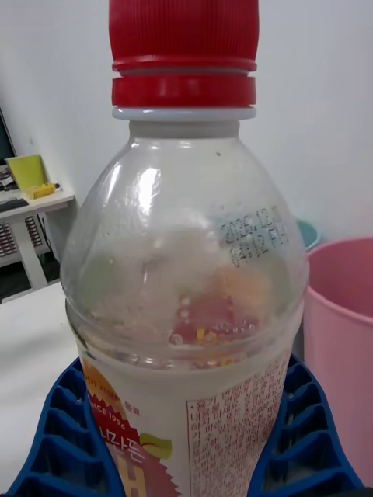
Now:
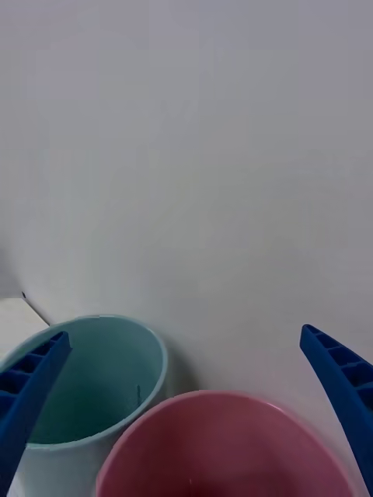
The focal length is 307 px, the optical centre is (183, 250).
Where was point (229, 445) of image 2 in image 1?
out of view
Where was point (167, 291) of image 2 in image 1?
[307, 186]
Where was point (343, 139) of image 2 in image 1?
out of view
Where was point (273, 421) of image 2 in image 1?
out of view
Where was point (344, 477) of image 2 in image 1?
out of view
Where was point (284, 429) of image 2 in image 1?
out of view
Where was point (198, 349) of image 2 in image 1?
[337, 228]
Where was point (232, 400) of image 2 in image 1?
out of view
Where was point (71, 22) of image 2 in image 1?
out of view
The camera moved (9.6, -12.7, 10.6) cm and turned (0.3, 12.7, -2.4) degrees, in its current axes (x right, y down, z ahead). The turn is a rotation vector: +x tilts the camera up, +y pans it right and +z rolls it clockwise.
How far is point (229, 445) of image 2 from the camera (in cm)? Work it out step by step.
Same point in image 1: out of view, so can't triangulate
Estimated depth ≈ 26.4 cm
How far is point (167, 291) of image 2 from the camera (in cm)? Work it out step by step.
Same point in image 1: (307, 186)
Lens distortion: small
Without the rotation = (307, 186) rotated by (-0.3, -12.7, 2.4) degrees = (235, 195)
Parallax in y = 195 - 291 = -96 px
Pixels from centre = 195 - 250 = -55 px
Depth = (focal length * move down - pixels from centre * move ahead) / parallax = (307 * (-12.7) - (-55) * 10.6) / (-96) = (-3898.9 - (-583)) / (-96) = -3315.9 / (-96) = 34.5 cm
